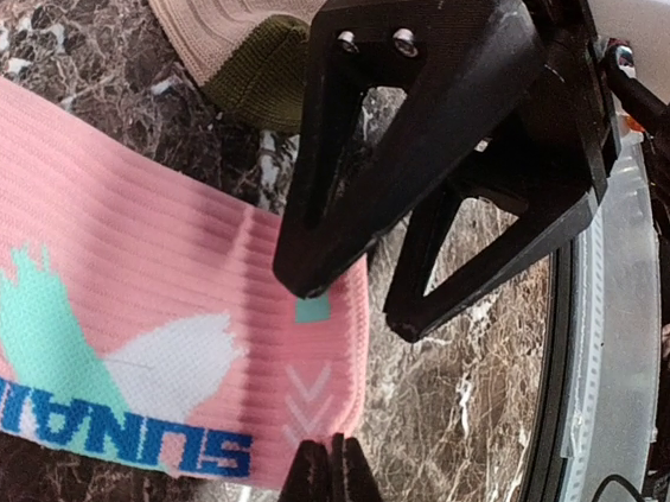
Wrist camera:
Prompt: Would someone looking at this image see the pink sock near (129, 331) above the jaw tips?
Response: yes

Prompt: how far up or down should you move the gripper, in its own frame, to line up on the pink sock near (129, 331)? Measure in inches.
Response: up by 1 in

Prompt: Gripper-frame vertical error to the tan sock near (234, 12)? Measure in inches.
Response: up by 4 in

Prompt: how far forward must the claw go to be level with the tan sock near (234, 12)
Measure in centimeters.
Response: 9 cm

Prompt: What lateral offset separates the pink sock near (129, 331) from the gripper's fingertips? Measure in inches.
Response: left by 2 in

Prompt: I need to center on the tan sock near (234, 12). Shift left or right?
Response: left

